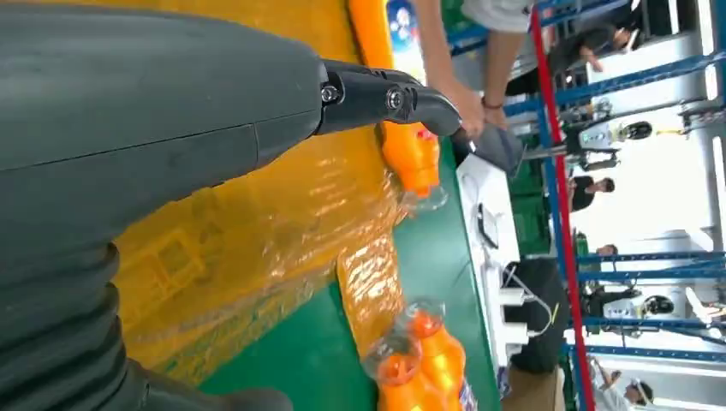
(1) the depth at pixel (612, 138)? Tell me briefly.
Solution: Its depth is about 355.1 centimeters.
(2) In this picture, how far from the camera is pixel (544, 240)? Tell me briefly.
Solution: Somewhere near 236.4 centimeters.
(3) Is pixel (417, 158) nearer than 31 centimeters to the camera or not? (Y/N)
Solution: N.
